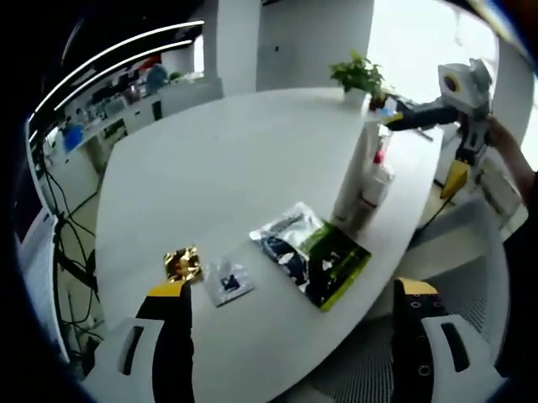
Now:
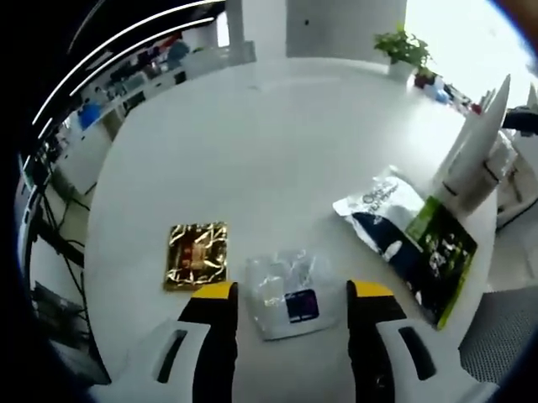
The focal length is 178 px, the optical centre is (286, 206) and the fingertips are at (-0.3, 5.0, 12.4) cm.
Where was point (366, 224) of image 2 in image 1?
[269, 244]
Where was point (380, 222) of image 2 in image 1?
[279, 242]
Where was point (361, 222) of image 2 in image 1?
[266, 243]
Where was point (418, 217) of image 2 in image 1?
[310, 238]
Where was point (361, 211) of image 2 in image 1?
[267, 236]
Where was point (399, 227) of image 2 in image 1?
[292, 245]
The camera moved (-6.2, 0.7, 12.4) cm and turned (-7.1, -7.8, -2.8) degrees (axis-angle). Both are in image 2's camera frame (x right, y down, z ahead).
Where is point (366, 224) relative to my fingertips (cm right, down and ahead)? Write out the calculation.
Same point in image 1: (269, 244)
Lens distortion: too large to triangulate
Depth by eye ≈ 14.6 cm
Right of the camera ≈ 7.2 cm
Down from the camera ≈ 1.6 cm
From the fingertips = (right, down, depth) - fingertips = (7.2, 1.6, 14.6) - (-0.3, 5.0, 12.4) = (7.5, -3.4, 2.2) cm
Between the fingers? no
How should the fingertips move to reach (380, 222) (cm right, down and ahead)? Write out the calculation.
Same point in image 1: (279, 242)
Lens distortion: too large to triangulate
Depth by eye ≈ 14.6 cm
Right of the camera ≈ 8.6 cm
Down from the camera ≈ 1.5 cm
From the fingertips = (right, down, depth) - fingertips = (8.6, 1.5, 14.6) - (-0.3, 5.0, 12.4) = (8.9, -3.5, 2.2) cm
Between the fingers? no
